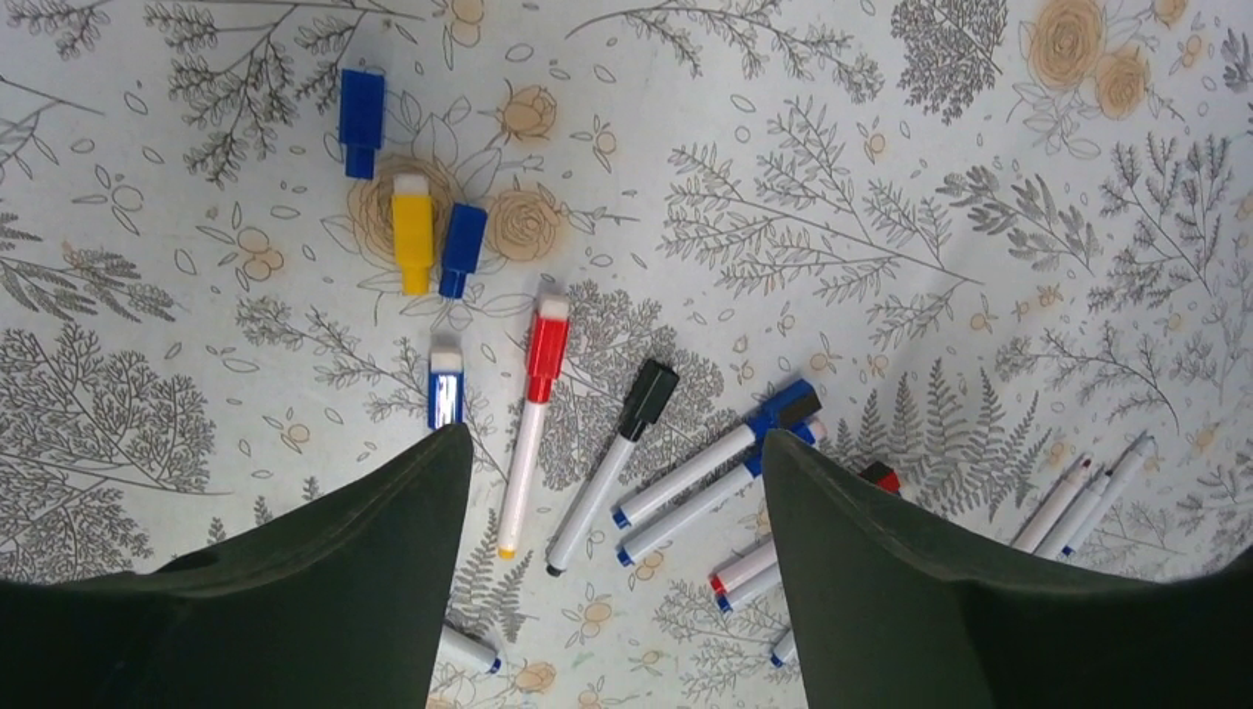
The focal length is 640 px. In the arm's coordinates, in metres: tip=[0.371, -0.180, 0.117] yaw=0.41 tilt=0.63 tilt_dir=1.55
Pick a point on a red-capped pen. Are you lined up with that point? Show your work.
Red-capped pen: at (550, 328)
Going straight down, the gripper lands at: (546, 334)
Error right in the picture ~ 0.001 m
Error up in the picture ~ 0.003 m
Picture right, in the arm's axes = (cos(yaw), sin(yaw)) = (cos(0.41), sin(0.41)) = (0.917, 0.399)
Picture up, in the arm's axes = (-sin(yaw), cos(yaw)) = (-0.399, 0.917)
Move = error right * picture right + error up * picture up = 0.001 * (0.917, 0.399) + 0.003 * (-0.399, 0.917) = (0.000, 0.003) m
Goal = tip + move = (0.371, -0.180) + (0.000, 0.003) = (0.371, -0.177) m
Length of the move = sqrt(0.000**2 + 0.003**2) = 0.003 m
Lined up (within 0.02 m)? 0.003 < 0.02, so yes
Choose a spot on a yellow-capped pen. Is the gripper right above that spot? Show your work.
Yellow-capped pen: at (411, 188)
Going straight down, the gripper lands at: (546, 334)
Error right in the picture ~ -0.044 m
Error up in the picture ~ 0.054 m
Picture right, in the arm's axes = (cos(yaw), sin(yaw)) = (cos(0.41), sin(0.41)) = (0.917, 0.399)
Picture up, in the arm's axes = (-sin(yaw), cos(yaw)) = (-0.399, 0.917)
Move = error right * picture right + error up * picture up = -0.044 * (0.917, 0.399) + 0.054 * (-0.399, 0.917) = (-0.062, 0.032) m
Goal = tip + move = (0.371, -0.180) + (-0.062, 0.032) = (0.309, -0.148) m
Length of the move = sqrt((-0.062)**2 + 0.032**2) = 0.070 m
Lined up (within 0.02 m)? 0.070 >= 0.02, so no
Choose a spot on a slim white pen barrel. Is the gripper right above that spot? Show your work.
Slim white pen barrel: at (593, 498)
Going straight down, the gripper lands at: (546, 334)
Error right in the picture ~ 0.019 m
Error up in the picture ~ -0.075 m
Picture right, in the arm's axes = (cos(yaw), sin(yaw)) = (cos(0.41), sin(0.41)) = (0.917, 0.399)
Picture up, in the arm's axes = (-sin(yaw), cos(yaw)) = (-0.399, 0.917)
Move = error right * picture right + error up * picture up = 0.019 * (0.917, 0.399) + (-0.075) * (-0.399, 0.917) = (0.047, -0.061) m
Goal = tip + move = (0.371, -0.180) + (0.047, -0.061) = (0.418, -0.241) m
Length of the move = sqrt(0.047**2 + (-0.061)**2) = 0.077 m
Lined up (within 0.02 m)? 0.077 >= 0.02, so no
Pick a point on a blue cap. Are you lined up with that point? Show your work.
Blue cap: at (467, 222)
Going straight down, the gripper lands at: (546, 334)
Error right in the picture ~ -0.026 m
Error up in the picture ~ 0.043 m
Picture right, in the arm's axes = (cos(yaw), sin(yaw)) = (cos(0.41), sin(0.41)) = (0.917, 0.399)
Picture up, in the arm's axes = (-sin(yaw), cos(yaw)) = (-0.399, 0.917)
Move = error right * picture right + error up * picture up = -0.026 * (0.917, 0.399) + 0.043 * (-0.399, 0.917) = (-0.041, 0.029) m
Goal = tip + move = (0.371, -0.180) + (-0.041, 0.029) = (0.330, -0.151) m
Length of the move = sqrt((-0.041)**2 + 0.029**2) = 0.050 m
Lined up (within 0.02 m)? 0.050 >= 0.02, so no
